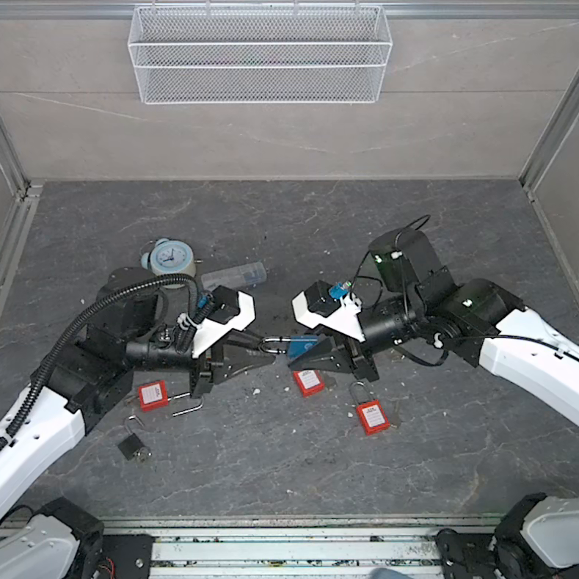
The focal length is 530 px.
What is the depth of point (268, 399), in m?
0.906
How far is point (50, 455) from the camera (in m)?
0.503
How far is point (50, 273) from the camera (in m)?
1.093
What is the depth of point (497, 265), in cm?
109.2
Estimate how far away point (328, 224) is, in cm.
115.6
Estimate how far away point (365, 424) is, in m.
0.869
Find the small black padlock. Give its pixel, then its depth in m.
(133, 448), 0.852 m
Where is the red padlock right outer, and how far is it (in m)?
(373, 418), 0.871 m
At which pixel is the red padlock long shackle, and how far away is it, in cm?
(152, 396), 89.2 cm
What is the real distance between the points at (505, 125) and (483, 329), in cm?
76.3
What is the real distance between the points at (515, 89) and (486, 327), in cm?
74.4
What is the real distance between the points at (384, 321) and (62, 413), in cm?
36.6
